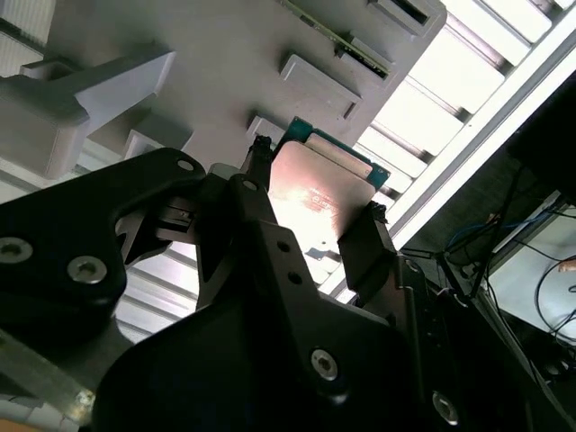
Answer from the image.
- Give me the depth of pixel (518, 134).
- approximately 1.131 m
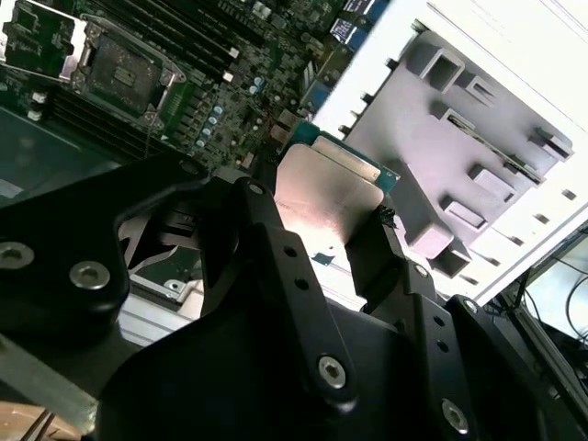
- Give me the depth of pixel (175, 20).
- approximately 0.324 m
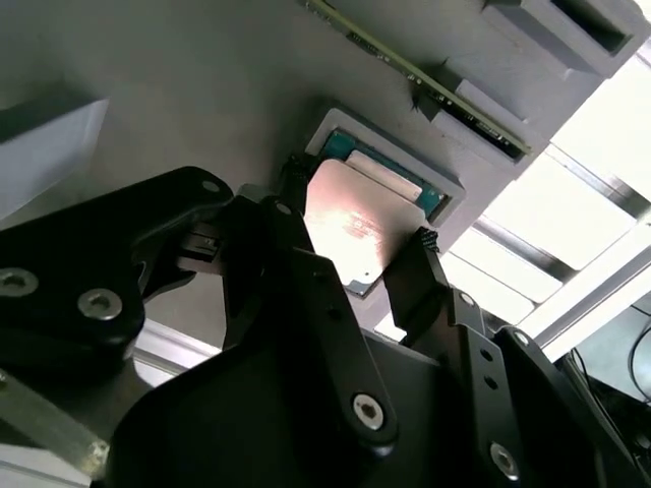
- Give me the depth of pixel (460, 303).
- approximately 0.115 m
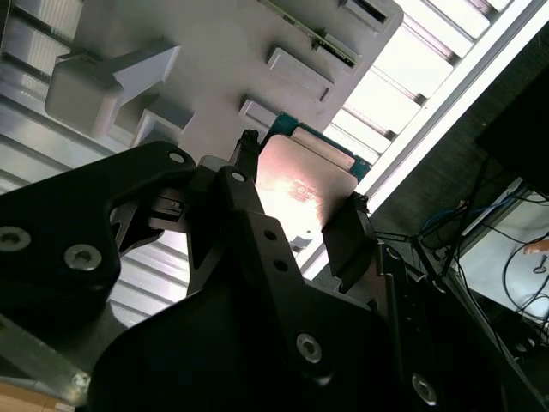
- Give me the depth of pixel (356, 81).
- approximately 0.287 m
